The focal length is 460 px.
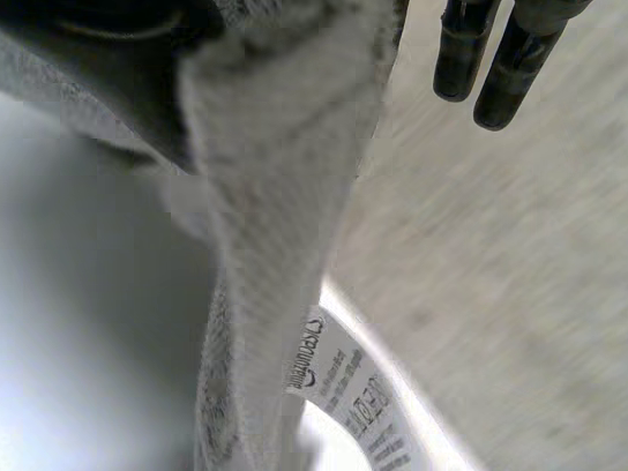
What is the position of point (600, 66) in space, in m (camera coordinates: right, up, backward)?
(0.346, 0.204, -0.539)

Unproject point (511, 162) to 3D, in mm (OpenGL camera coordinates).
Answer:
(256, 95, -583)

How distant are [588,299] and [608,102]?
236 mm

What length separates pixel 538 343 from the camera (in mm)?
555

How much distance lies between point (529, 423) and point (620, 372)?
120 mm

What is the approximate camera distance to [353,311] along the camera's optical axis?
68.0 centimetres

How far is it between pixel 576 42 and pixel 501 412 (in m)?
0.471

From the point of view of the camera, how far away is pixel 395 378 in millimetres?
620

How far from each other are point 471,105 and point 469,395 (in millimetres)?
386

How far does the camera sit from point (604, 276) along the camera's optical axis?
1.720 ft

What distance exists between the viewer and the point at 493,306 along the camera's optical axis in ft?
1.915

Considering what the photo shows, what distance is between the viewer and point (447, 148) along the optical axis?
0.628 meters

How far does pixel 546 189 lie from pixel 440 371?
0.272 m

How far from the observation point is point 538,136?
1.867 ft

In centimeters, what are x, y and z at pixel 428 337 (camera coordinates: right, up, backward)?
(15.7, -13.9, -62.4)

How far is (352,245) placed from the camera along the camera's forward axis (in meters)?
0.691

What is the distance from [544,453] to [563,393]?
77mm

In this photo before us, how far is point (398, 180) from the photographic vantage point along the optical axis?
0.660 meters
